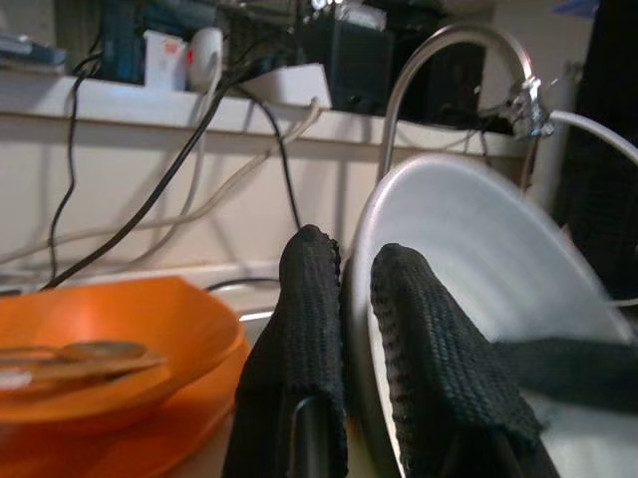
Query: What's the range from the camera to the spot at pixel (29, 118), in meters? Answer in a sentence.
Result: The spot at pixel (29, 118) has a depth from the camera of 0.368 m.
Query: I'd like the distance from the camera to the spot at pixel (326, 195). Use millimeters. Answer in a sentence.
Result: The spot at pixel (326, 195) is at a depth of 570 mm.
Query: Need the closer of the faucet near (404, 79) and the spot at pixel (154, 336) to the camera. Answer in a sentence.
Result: The faucet near (404, 79) and the spot at pixel (154, 336) differ in depth, and the closer of them is the spot at pixel (154, 336).
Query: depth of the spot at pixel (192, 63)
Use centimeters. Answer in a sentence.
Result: The spot at pixel (192, 63) is at a depth of 44.6 cm.
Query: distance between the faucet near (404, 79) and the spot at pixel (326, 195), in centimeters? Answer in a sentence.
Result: In the real scene, the faucet near (404, 79) and the spot at pixel (326, 195) are separated by 18.4 cm, point to point.
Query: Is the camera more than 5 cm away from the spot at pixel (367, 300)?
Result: Yes
